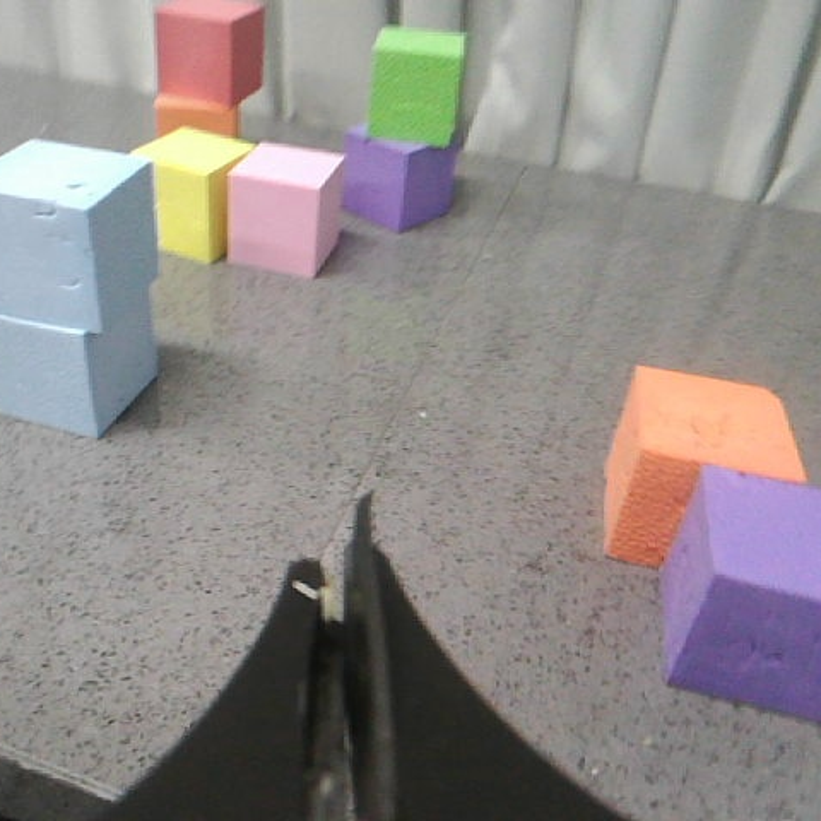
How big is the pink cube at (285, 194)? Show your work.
Physical size ≈ 8.4 cm
Edges: (279, 270), (289, 146)
Size in pixels = √((289 - 279)² + (270 - 146)²) = 124 px
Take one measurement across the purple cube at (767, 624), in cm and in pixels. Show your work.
Physical size ≈ 8.0 cm
Edges: (748, 702), (802, 485)
Size in pixels = √((802 - 748)² + (702 - 485)²) = 224 px
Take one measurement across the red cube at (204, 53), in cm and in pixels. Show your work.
Physical size ≈ 7.8 cm
Edges: (158, 53), (262, 53)
Size in pixels = 262 - 158 = 104 px
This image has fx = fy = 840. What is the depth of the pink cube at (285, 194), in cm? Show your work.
Depth = focal length × physical size / size in pixels = 840 × 8.4 / 124 = 56.9 cm
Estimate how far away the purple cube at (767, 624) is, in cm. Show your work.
Depth = focal length × physical size / size in pixels = 840 × 8.0 / 224 = 30.0 cm
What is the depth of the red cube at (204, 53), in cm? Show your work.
Depth = focal length × physical size / size in pixels = 840 × 7.8 / 104 = 63.0 cm
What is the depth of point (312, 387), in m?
0.450
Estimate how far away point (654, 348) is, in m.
0.503
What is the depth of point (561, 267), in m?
0.585
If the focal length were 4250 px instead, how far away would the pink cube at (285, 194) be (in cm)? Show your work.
Depth = focal length × physical size / size in pixels = 4250 × 8.4 / 124 = 287.9 cm
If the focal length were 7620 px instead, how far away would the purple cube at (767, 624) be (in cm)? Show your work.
Depth = focal length × physical size / size in pixels = 7620 × 8.0 / 224 = 272.1 cm
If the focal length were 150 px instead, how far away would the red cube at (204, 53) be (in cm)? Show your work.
Depth = focal length × physical size / size in pixels = 150 × 7.8 / 104 = 11.2 cm
